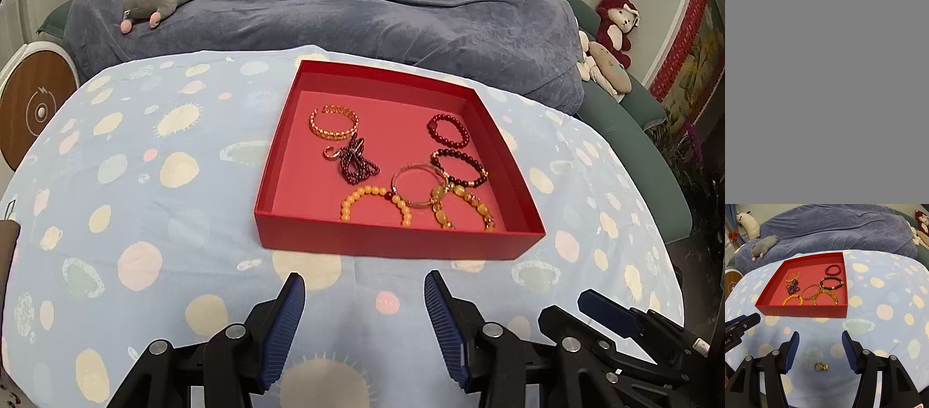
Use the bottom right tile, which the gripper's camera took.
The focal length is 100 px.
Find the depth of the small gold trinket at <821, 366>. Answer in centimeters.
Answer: 16.0 cm
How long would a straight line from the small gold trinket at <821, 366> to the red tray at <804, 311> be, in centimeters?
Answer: 12.1 cm
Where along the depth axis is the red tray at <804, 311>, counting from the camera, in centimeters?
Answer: 20.9 cm
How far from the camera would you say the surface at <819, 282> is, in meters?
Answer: 0.300 m
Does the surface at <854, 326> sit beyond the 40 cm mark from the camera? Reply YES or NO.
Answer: NO
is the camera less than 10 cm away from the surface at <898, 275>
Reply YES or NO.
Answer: NO
